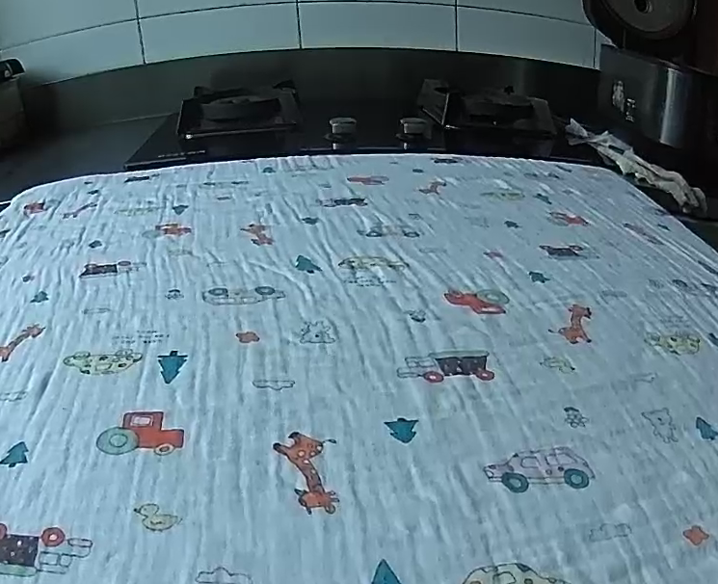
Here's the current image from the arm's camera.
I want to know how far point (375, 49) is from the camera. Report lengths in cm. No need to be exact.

120 centimetres

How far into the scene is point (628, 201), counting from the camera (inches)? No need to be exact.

26 inches

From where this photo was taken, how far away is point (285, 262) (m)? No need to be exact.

0.46 metres

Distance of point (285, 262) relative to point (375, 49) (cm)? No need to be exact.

90 centimetres

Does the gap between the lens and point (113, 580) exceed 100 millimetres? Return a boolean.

True

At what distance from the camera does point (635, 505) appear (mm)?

245 millimetres

